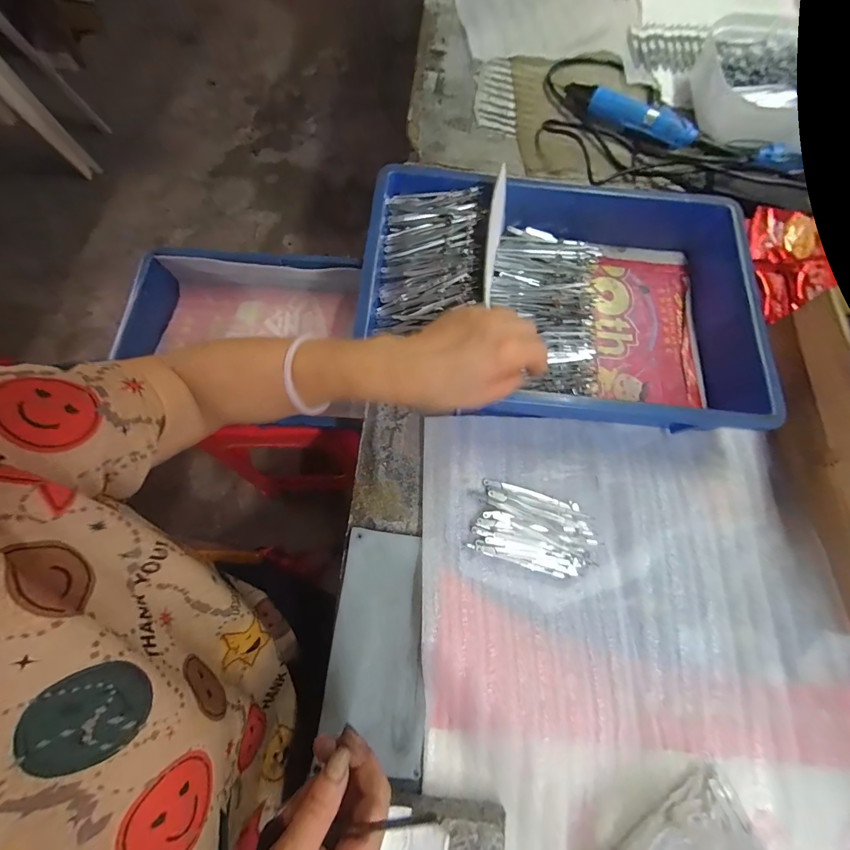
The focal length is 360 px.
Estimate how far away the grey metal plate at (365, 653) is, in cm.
33.5
